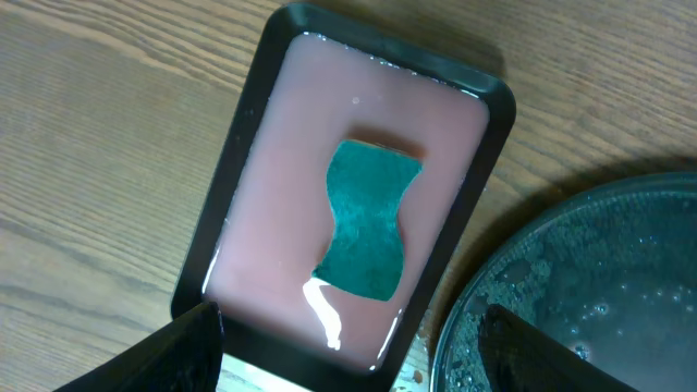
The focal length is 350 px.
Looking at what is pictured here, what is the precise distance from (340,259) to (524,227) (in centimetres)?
14.9

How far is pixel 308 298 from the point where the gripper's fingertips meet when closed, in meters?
0.225

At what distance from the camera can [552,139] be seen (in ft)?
0.919

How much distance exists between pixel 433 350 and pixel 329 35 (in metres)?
0.279

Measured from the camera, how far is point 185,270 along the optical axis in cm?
28.0

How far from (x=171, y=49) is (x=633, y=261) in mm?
420

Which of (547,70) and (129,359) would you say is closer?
(129,359)

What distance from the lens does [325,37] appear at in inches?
11.10

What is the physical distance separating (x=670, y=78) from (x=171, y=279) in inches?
17.49

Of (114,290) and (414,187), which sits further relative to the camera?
(114,290)

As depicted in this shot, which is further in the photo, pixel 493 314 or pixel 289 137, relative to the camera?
pixel 289 137

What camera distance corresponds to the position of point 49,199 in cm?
32.5

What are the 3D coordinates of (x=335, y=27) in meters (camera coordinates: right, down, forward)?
(-0.012, -0.130, 0.271)

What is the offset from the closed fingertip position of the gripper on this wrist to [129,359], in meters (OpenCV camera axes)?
(-0.039, -0.005, -0.033)

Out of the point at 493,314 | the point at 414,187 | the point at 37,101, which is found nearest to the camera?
the point at 493,314

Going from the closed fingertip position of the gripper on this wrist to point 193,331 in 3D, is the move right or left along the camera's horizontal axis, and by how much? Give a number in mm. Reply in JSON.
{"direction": "left", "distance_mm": 35}

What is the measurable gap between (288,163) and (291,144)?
0.66 inches

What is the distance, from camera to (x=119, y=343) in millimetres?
336

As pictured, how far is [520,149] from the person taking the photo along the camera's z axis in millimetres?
283

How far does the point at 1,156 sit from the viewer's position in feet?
1.064

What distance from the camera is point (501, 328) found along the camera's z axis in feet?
0.274

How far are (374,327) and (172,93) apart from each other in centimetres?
26.7

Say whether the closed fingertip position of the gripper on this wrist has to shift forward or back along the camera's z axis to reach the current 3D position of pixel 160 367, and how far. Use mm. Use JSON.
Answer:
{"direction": "back", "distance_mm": 29}

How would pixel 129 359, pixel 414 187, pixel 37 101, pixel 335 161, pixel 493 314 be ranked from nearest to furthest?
pixel 129 359, pixel 493 314, pixel 335 161, pixel 414 187, pixel 37 101

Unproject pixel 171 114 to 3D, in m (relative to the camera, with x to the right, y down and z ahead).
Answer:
(-0.156, -0.071, 0.305)

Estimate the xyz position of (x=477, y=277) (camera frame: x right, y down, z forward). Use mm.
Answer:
(99, 63, 278)

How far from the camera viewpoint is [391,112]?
0.285 meters
